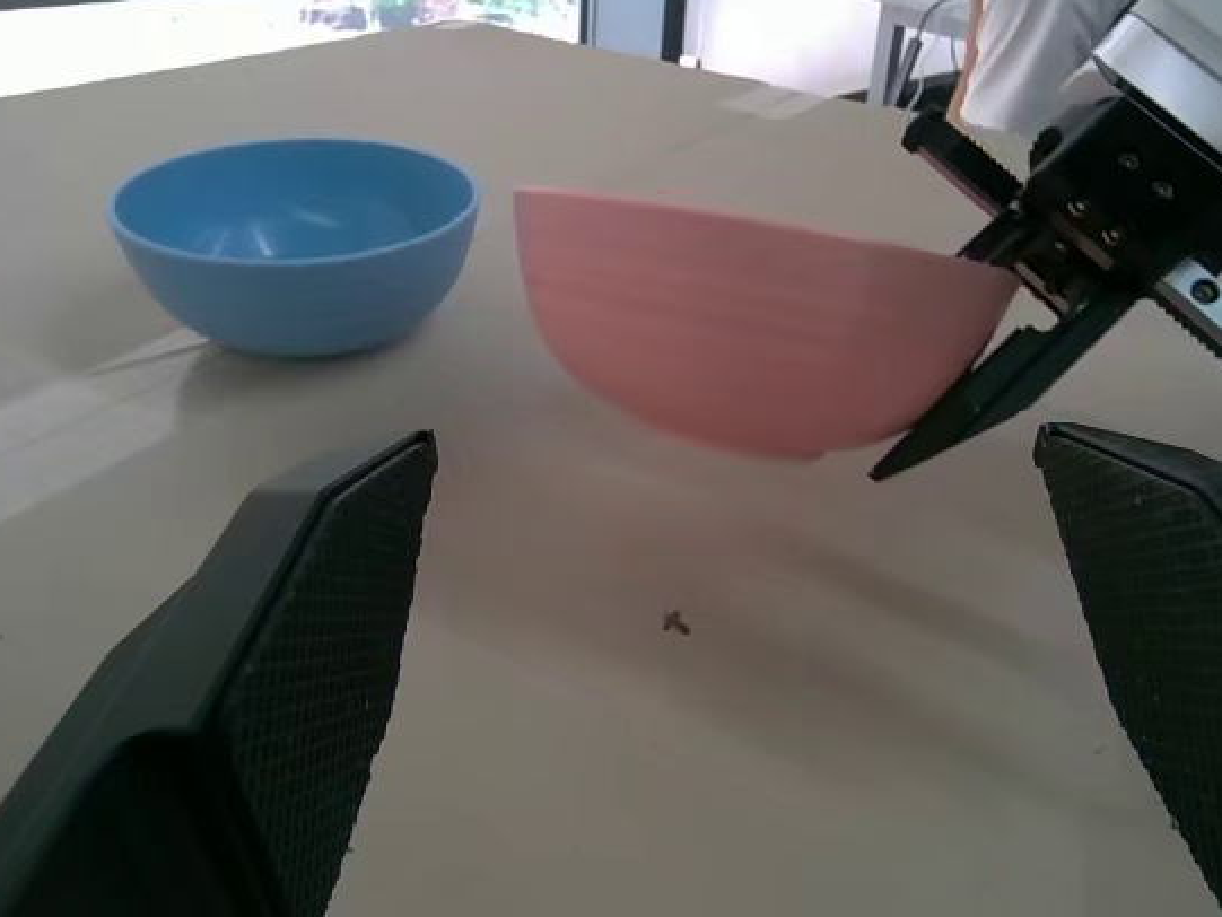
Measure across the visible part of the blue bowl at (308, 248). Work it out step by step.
Real size ~ 11.9 cm
Edges: (123, 248), (468, 248)
Size in pixels = 468 - 123 = 345 px
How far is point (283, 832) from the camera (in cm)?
6.4
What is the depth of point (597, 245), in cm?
19.9
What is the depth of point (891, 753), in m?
0.207
